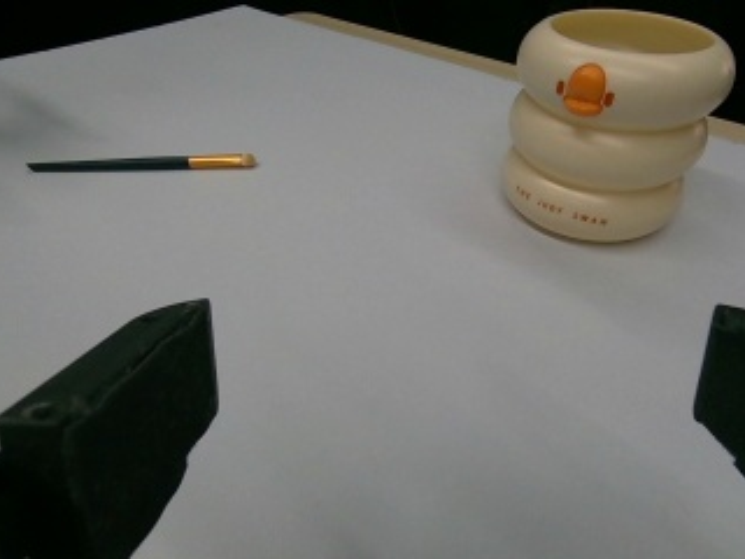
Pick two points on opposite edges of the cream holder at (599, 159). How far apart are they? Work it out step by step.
Real size ≈ 9.1 cm
Edges: (509, 132), (693, 161)
Size in the image = √((693 - 509)² + (161 - 132)²) = 186 px
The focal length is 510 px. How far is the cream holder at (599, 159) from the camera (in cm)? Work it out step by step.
Distance from the camera = focal length × real size / size in the image = 510 × 9.1 / 186 = 25.0 cm
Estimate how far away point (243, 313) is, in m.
0.238
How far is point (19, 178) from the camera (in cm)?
33.3
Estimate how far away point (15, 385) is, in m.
0.208
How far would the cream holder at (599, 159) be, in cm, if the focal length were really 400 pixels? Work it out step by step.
Distance from the camera = focal length × real size / size in the image = 400 × 9.1 / 186 = 19.6 cm
